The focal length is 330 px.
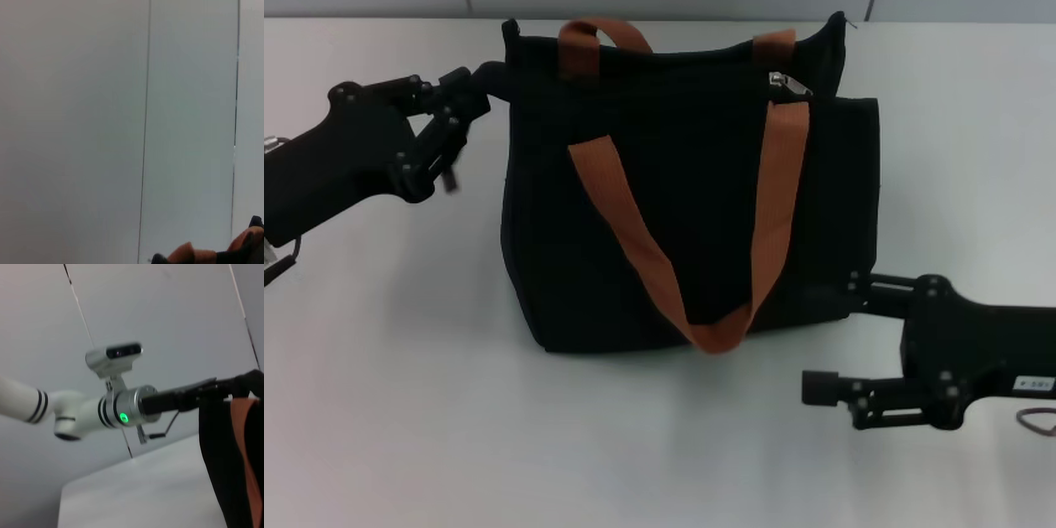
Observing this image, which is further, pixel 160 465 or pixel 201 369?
pixel 201 369

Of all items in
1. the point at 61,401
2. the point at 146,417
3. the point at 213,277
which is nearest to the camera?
the point at 146,417

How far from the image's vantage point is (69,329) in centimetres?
82.7

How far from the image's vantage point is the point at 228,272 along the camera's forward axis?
883 millimetres

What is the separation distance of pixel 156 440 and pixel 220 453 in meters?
0.556

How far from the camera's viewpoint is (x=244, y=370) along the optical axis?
923 millimetres

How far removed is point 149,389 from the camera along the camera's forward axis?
50.9cm

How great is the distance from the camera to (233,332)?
2.968 ft

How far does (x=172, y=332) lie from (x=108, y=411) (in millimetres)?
421

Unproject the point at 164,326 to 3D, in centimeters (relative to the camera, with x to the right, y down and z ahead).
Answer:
(8.5, -18.3, 87.0)

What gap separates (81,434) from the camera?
1.964ft

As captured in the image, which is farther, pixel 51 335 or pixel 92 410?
pixel 51 335

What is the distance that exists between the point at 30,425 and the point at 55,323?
10.32 inches

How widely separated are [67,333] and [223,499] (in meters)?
0.599

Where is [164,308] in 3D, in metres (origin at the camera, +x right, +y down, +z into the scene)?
(0.085, -0.226, 0.865)

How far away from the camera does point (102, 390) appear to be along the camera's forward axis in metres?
0.856

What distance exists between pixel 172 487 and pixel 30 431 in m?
0.398

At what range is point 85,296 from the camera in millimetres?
827

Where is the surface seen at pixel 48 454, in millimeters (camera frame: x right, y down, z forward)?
(-213, 150, 852)

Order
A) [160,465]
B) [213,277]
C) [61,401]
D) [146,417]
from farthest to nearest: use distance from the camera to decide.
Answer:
[213,277]
[160,465]
[61,401]
[146,417]

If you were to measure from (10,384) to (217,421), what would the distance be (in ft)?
1.141

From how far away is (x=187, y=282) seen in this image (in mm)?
868

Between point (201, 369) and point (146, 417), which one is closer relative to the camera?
point (146, 417)
